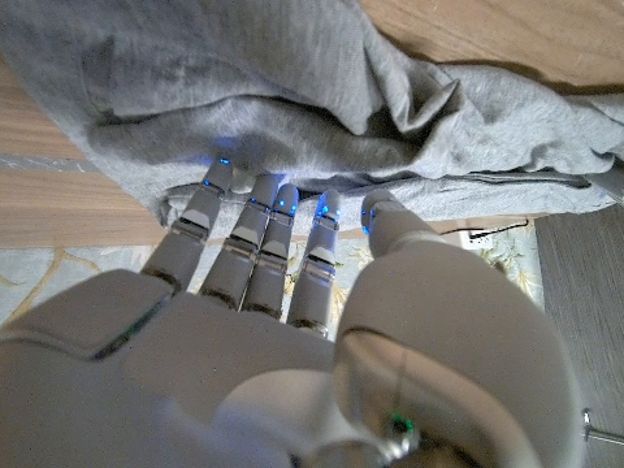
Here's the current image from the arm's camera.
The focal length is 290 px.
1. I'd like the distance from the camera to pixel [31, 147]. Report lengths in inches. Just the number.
6.0
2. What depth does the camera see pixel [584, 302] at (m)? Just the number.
1.741
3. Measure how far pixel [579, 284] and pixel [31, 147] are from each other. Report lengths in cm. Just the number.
233.1
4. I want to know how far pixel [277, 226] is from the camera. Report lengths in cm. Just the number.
13.1
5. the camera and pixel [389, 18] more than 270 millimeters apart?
no
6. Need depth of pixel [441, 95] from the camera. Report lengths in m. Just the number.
0.129
